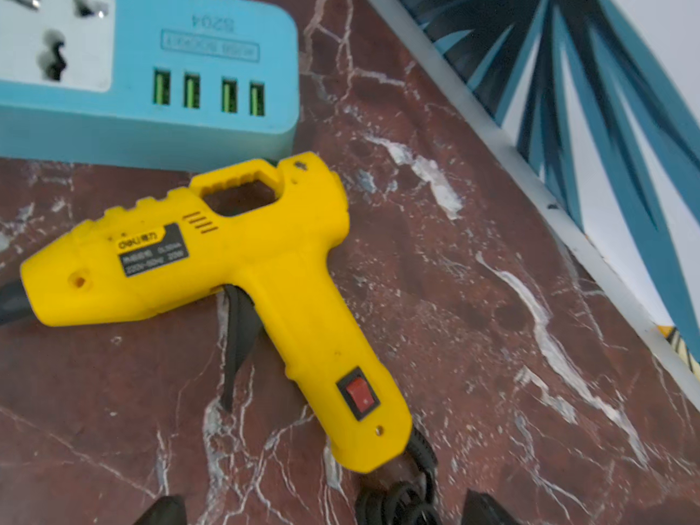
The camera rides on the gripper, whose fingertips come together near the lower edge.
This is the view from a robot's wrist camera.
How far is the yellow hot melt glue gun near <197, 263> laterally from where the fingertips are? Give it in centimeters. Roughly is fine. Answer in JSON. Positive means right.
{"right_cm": -4}

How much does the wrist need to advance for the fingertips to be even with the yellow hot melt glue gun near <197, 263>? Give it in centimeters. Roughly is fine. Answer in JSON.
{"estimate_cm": 5}

